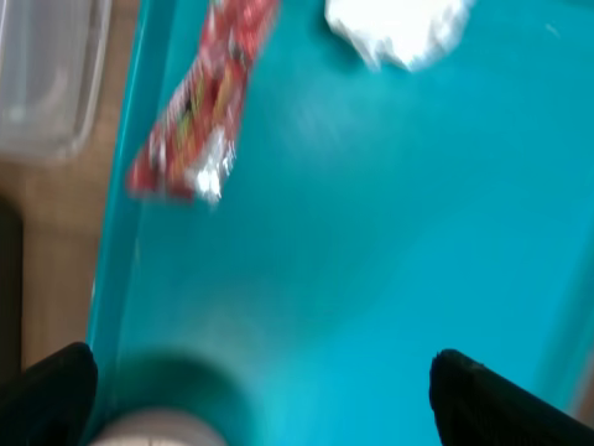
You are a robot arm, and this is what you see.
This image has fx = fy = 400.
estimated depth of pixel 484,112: 0.239 m
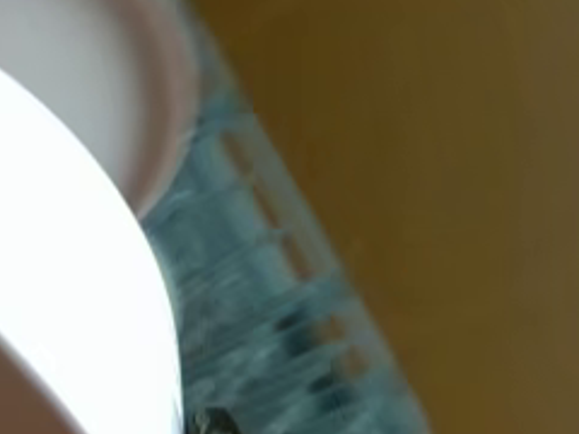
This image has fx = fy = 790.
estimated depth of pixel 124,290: 0.085 m
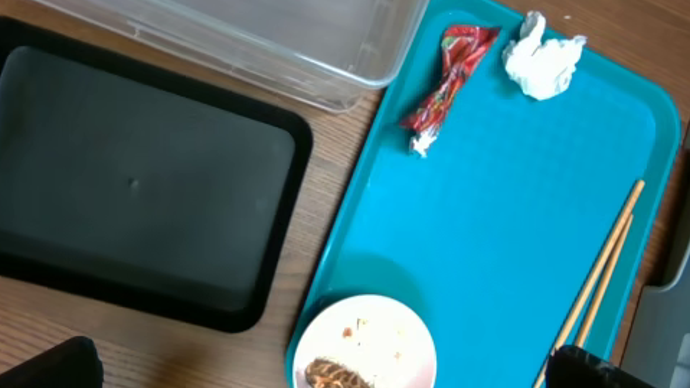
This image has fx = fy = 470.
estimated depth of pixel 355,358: 0.409 m
